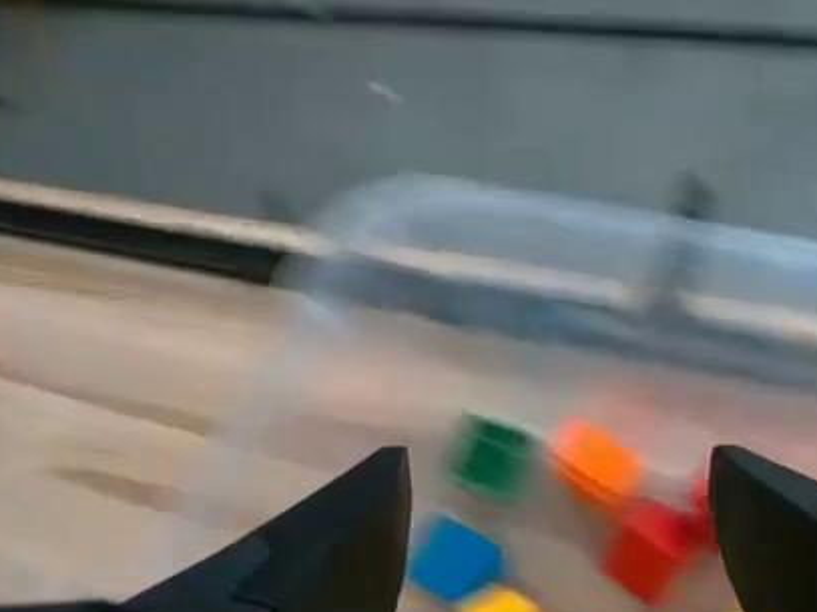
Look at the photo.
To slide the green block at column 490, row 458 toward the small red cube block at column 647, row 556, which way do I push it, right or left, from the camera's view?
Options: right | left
right
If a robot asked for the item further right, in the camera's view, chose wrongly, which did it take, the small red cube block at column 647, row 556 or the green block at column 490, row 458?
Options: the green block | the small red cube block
the green block
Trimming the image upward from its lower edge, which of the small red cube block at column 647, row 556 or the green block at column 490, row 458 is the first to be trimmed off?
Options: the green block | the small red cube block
the small red cube block
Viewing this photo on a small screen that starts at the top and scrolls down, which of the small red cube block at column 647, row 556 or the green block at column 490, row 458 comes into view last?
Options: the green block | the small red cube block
the small red cube block
